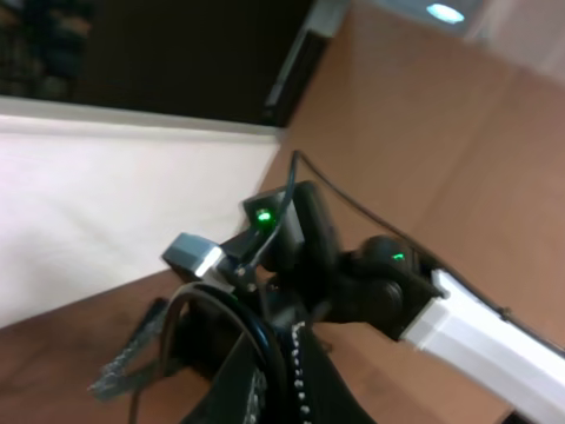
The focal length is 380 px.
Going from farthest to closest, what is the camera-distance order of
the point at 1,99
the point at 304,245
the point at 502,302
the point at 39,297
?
1. the point at 502,302
2. the point at 39,297
3. the point at 1,99
4. the point at 304,245

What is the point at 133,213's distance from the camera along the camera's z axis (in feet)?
2.382

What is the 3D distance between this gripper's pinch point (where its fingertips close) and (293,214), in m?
0.236

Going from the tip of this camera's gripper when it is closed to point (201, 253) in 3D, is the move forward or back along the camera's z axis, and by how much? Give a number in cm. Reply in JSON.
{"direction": "forward", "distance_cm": 15.0}

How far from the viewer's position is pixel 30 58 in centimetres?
210.6

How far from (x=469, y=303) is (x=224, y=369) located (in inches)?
12.14

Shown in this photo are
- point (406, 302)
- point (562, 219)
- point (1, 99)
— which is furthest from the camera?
point (562, 219)

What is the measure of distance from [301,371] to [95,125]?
1.878 ft

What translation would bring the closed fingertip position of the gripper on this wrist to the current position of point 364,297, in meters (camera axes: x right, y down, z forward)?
(0.068, 0.035, 0.214)

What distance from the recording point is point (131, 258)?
2.639 ft

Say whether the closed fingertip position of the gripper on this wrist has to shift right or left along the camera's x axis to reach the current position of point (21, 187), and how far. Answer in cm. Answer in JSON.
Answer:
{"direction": "left", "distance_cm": 35.0}

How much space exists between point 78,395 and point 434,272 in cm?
56.5

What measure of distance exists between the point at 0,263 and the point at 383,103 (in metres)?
0.822

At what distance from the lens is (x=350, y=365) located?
3.161ft

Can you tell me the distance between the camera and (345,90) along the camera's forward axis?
0.953m

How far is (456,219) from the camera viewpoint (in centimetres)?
88.5

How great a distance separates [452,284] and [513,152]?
2.039 feet

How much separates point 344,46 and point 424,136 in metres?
0.293

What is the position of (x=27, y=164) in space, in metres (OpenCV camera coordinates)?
(-0.336, -0.063, 0.496)

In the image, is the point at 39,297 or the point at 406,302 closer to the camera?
the point at 406,302

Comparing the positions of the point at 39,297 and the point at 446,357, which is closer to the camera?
the point at 446,357

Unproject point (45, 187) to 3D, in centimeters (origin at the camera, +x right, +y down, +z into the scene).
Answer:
(-33.9, -3.4, 53.9)

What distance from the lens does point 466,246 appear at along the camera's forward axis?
2.892 feet

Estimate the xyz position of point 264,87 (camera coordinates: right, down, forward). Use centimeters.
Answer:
(-4.7, -31.8, 98.0)

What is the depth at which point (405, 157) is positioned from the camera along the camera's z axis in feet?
3.002

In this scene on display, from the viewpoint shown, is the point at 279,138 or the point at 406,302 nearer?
the point at 406,302

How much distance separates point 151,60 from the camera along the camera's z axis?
0.890 m
